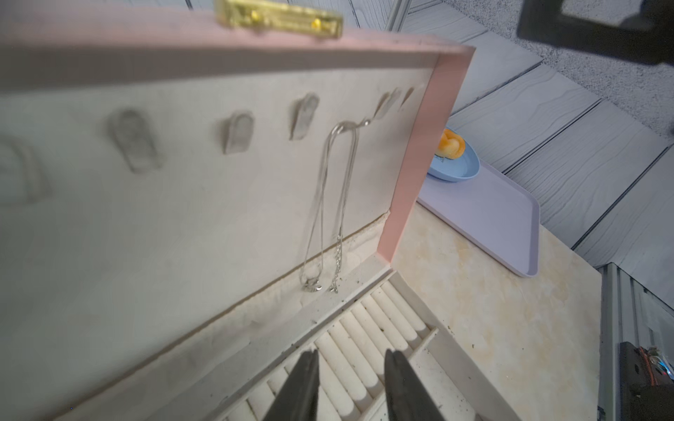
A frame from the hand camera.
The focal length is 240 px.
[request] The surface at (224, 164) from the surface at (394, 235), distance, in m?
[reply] 0.17 m.
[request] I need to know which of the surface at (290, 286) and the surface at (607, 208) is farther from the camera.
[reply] The surface at (607, 208).
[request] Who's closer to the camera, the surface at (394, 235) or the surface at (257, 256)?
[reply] The surface at (257, 256).
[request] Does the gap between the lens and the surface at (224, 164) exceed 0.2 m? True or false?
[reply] False.
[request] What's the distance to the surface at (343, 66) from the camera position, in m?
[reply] 0.09 m.
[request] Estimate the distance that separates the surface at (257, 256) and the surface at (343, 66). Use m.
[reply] 0.09 m.
